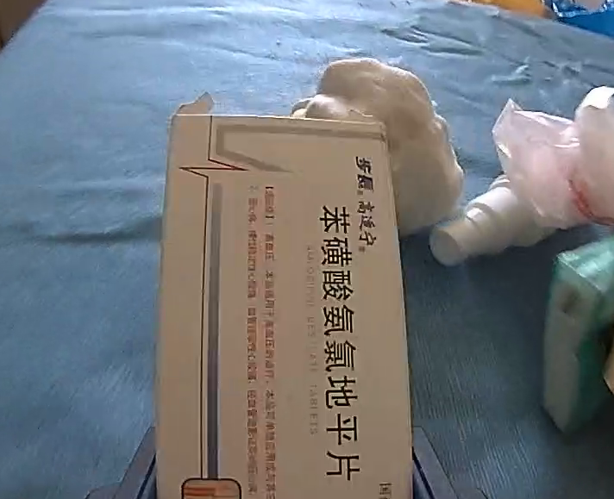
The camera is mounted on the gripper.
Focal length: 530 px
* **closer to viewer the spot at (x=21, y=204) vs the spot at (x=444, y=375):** the spot at (x=444, y=375)
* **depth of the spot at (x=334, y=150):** 4.6 inches
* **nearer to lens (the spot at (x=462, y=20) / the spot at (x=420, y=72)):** the spot at (x=420, y=72)
